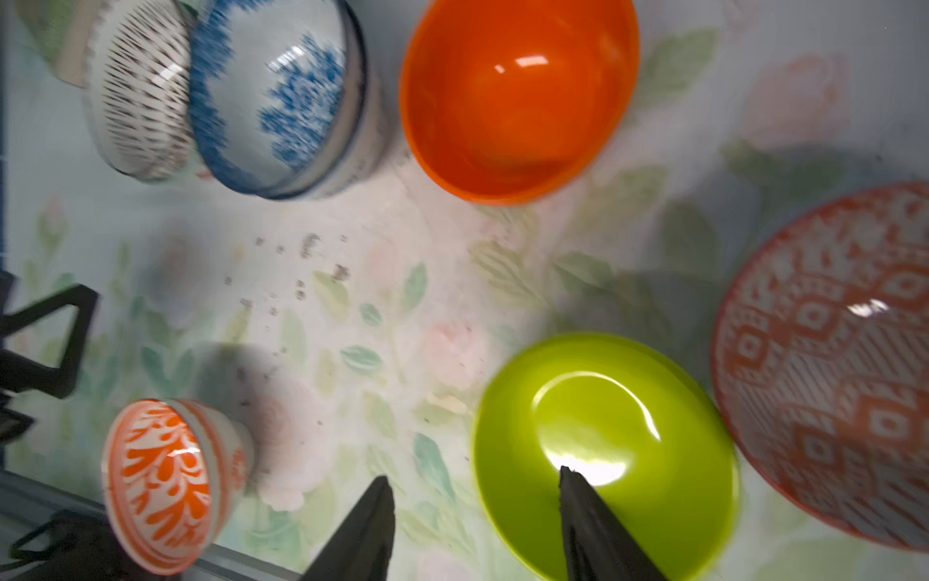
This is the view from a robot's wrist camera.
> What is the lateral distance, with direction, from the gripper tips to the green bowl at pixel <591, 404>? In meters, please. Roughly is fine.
Right by 0.07 meters.
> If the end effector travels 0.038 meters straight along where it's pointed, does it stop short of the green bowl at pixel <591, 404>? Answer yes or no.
Yes.
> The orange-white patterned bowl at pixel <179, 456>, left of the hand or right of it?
Left.
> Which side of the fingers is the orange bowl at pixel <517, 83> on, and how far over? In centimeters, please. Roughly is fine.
Right by 3 centimeters.
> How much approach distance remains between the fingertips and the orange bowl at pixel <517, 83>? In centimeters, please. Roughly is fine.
Around 16 centimeters.
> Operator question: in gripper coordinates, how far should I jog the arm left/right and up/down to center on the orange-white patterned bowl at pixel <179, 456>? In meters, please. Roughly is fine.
Left by 0.25 meters, then down by 0.15 meters.
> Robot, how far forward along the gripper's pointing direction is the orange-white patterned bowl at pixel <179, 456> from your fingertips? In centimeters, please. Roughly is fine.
Around 13 centimeters.
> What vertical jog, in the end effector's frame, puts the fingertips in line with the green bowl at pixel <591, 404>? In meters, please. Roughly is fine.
Down by 0.05 meters.
